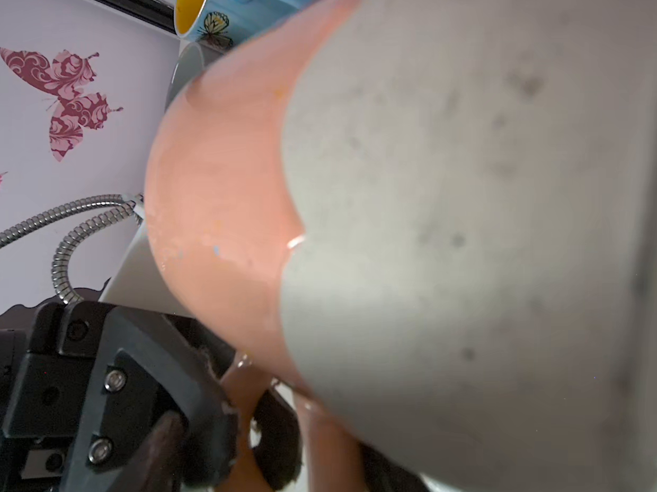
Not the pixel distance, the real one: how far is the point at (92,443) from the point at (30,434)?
0.026 m.
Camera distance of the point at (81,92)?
0.542 m.
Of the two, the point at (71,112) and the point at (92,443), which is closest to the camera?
The point at (92,443).
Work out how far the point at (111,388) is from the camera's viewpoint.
0.113 m.
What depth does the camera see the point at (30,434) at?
0.111 m.
